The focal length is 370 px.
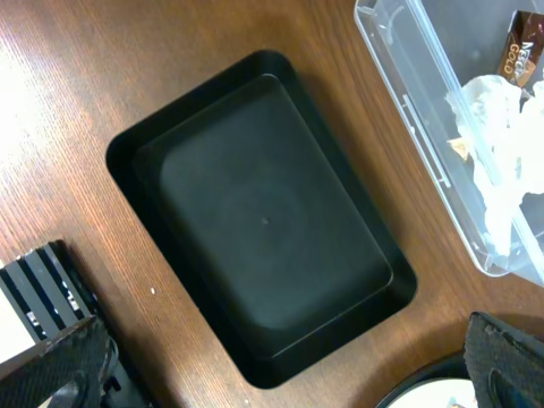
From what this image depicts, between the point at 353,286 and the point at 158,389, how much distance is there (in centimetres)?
22.6

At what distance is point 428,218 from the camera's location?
14.76 inches

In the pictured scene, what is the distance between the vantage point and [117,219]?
37.0cm

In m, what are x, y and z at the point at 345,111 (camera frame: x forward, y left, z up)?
(0.368, -0.074, 0.093)

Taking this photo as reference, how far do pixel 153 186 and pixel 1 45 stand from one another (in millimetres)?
193

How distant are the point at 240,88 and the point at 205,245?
15.8 cm

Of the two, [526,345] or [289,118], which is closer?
[526,345]

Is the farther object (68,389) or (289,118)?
(289,118)

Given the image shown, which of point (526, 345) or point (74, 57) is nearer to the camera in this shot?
point (526, 345)

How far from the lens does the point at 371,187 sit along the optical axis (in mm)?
373

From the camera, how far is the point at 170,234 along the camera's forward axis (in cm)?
36.9

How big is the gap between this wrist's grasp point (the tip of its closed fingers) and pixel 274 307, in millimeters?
290

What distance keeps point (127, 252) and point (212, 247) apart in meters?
0.084

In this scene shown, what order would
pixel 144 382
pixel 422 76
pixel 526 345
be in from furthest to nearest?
1. pixel 144 382
2. pixel 422 76
3. pixel 526 345

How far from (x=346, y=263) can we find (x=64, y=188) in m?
0.289

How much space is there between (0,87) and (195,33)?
0.193 m

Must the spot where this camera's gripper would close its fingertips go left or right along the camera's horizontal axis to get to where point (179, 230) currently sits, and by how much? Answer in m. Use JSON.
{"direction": "left", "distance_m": 0.095}

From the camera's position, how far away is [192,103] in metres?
0.345

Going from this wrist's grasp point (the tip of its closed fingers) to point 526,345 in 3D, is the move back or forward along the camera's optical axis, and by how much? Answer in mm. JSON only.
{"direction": "back", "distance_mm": 24}

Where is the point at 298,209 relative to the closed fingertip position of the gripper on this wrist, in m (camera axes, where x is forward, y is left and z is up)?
(0.275, -0.023, 0.029)

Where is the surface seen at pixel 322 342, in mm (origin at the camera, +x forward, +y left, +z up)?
(368, -51, -140)

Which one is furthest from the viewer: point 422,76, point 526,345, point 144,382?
point 144,382

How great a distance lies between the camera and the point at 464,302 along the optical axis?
0.380 metres

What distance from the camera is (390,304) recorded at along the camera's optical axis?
0.364 meters

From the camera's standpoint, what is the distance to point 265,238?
0.372 m

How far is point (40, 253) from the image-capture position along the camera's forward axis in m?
0.350

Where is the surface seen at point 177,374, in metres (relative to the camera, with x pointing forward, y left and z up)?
(0.380, 0.096, -0.175)
